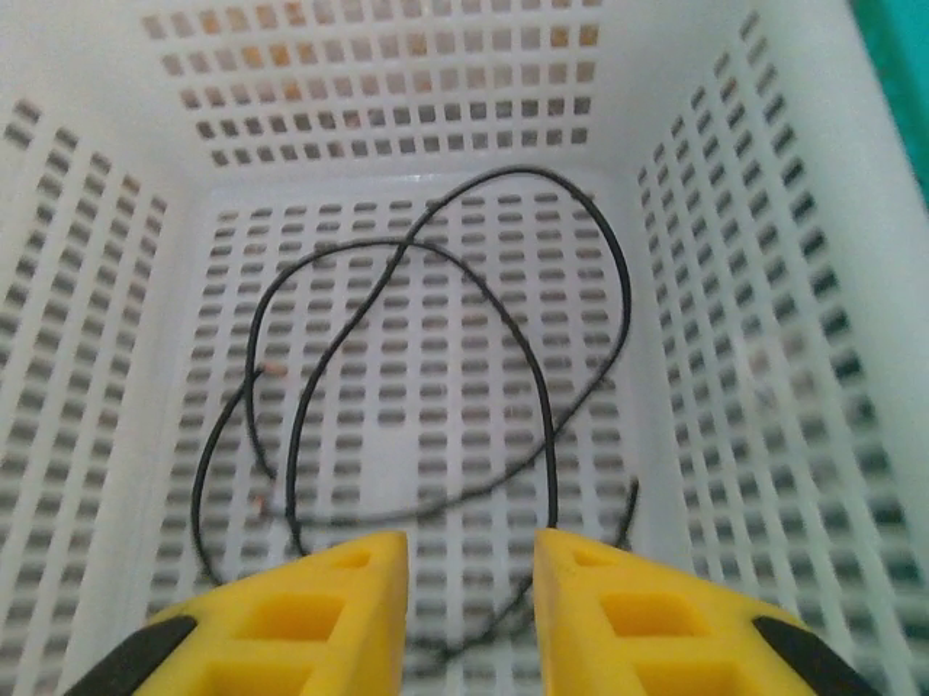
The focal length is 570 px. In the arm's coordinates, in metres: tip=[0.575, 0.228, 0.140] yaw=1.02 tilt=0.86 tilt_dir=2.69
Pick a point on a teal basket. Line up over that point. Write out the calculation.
Teal basket: at (894, 25)
Going straight down, the gripper lands at: (505, 569)
Offset right in the picture ≈ 0.104 m
Offset up in the picture ≈ 0.124 m
Picture right, in the arm's axes = (cos(yaw), sin(yaw)) = (cos(1.02), sin(1.02)) = (0.523, 0.852)
Picture up, in the arm's axes = (-sin(yaw), cos(yaw)) = (-0.852, 0.523)
Move = offset right * picture right + offset up * picture up = 0.104 * (0.523, 0.852) + 0.124 * (-0.852, 0.523) = (-0.051, 0.153) m
New position = tip + move = (0.575, 0.228) + (-0.051, 0.153) = (0.524, 0.381) m
Distance to move = sqrt((-0.051)^2 + 0.153^2) = 0.161 m
Lined up before moving (within 0.02 m)? 0.161 >= 0.02, so no
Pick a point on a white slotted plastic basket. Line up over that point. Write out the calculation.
White slotted plastic basket: at (189, 144)
Going straight down, the gripper lands at: (505, 569)
Offset right in the picture ≈ -0.127 m
Offset up in the picture ≈ 0.165 m
Picture right, in the arm's axes = (cos(yaw), sin(yaw)) = (cos(1.02), sin(1.02)) = (0.523, 0.852)
Picture up, in the arm's axes = (-sin(yaw), cos(yaw)) = (-0.852, 0.523)
Move = offset right * picture right + offset up * picture up = -0.127 * (0.523, 0.852) + 0.165 * (-0.852, 0.523) = (-0.207, -0.022) m
New position = tip + move = (0.575, 0.228) + (-0.207, -0.022) = (0.368, 0.206) m
Distance to move = sqrt((-0.207)^2 + (-0.022)^2) = 0.208 m
Lined up before moving (within 0.02 m)? 0.208 >= 0.02, so no
